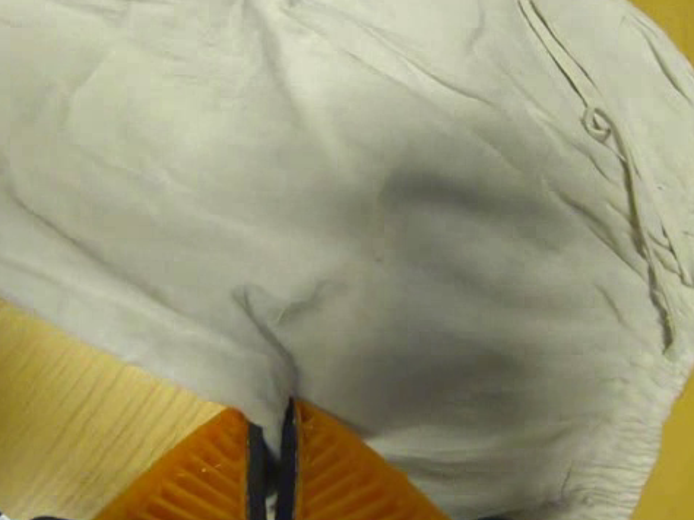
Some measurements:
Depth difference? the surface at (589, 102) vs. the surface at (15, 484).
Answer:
8.4 cm
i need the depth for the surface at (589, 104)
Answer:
20.7 cm
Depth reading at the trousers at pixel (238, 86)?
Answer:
17.0 cm
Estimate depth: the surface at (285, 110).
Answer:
17.1 cm
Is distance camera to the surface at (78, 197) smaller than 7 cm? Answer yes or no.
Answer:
no
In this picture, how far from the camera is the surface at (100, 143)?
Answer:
15.5 cm
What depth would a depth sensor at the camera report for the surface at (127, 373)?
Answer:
14.2 cm
